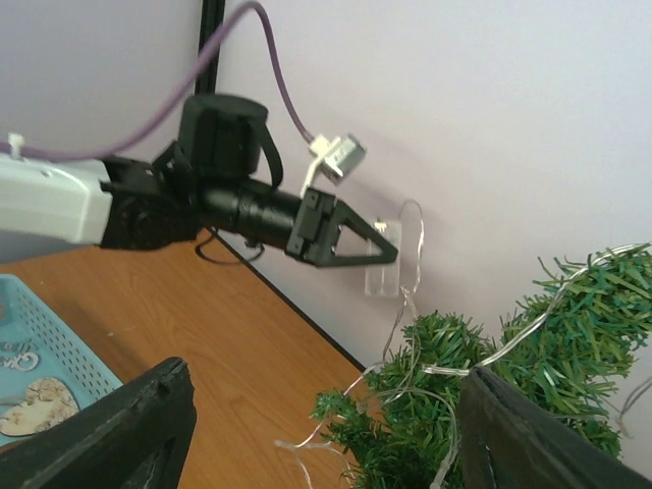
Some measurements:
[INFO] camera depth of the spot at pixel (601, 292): 0.185 m
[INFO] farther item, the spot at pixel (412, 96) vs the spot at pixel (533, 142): the spot at pixel (412, 96)
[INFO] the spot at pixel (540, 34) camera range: 0.403 m
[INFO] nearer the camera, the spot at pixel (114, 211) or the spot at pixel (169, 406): the spot at pixel (169, 406)
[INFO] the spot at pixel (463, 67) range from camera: 0.463 m
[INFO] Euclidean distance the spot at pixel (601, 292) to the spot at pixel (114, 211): 0.322 m
